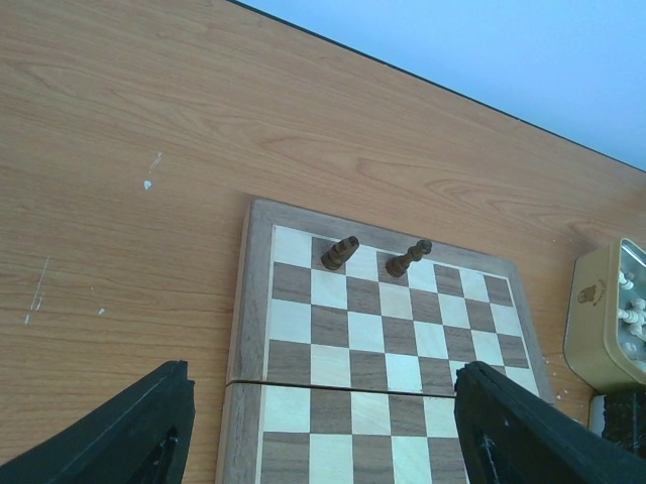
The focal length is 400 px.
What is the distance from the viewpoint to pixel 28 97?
1.008 ft

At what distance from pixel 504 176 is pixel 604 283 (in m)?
0.180

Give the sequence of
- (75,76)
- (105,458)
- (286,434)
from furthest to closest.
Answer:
(75,76), (286,434), (105,458)

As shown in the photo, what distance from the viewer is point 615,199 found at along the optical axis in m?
0.642

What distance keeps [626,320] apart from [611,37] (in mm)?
385

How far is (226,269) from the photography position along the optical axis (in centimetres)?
30.9

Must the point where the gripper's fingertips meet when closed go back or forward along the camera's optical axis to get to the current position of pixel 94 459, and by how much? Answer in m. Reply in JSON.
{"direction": "back", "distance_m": 0.037}

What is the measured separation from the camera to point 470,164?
1.687ft

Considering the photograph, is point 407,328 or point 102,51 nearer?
point 407,328

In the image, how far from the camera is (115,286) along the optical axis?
26.9cm

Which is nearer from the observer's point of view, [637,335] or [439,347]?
[439,347]

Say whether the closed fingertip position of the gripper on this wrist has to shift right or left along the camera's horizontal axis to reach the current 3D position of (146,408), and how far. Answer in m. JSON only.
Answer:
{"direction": "left", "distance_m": 0.033}

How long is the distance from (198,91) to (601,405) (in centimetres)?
50.8

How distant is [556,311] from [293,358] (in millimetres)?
341

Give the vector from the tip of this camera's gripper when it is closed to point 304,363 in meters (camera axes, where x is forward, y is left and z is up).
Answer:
(0.178, 0.012, -0.048)

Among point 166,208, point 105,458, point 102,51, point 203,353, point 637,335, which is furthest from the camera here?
point 637,335

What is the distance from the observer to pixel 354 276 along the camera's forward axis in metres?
0.325

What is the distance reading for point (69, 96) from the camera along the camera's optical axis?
32.2 cm

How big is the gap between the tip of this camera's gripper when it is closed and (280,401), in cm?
17.5

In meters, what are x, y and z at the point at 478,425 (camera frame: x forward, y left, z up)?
(0.083, -0.034, -0.039)

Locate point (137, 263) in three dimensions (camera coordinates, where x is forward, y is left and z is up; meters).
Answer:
(0.283, 0.131, -0.015)

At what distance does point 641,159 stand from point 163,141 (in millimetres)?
871

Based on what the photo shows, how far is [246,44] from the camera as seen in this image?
44.3cm

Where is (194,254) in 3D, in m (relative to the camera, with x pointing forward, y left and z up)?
(0.304, 0.097, -0.009)

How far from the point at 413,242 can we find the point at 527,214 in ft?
0.782

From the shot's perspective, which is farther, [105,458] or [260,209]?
[260,209]

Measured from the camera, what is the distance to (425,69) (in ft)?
1.931
